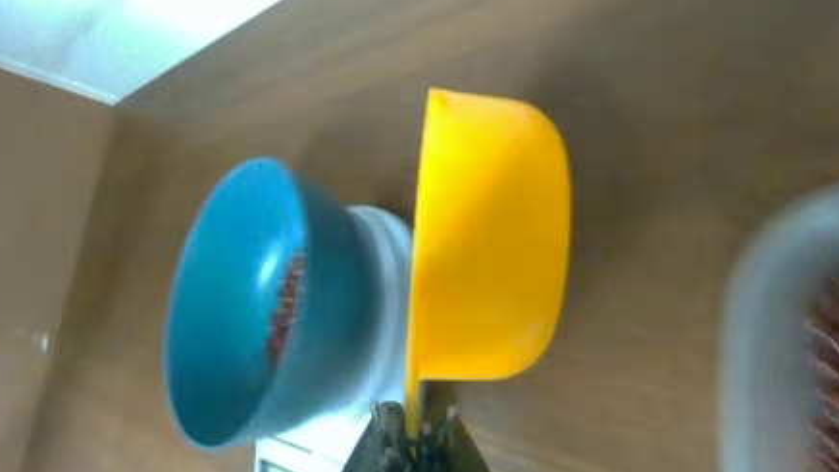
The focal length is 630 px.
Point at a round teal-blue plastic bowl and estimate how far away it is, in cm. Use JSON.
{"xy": [270, 218], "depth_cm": 42.7}
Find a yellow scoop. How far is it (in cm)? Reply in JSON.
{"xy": [493, 209], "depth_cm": 10.6}
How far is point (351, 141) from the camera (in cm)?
50.4
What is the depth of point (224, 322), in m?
0.43
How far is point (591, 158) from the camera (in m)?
0.33
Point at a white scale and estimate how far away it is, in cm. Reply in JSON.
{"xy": [301, 457], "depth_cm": 40.8}
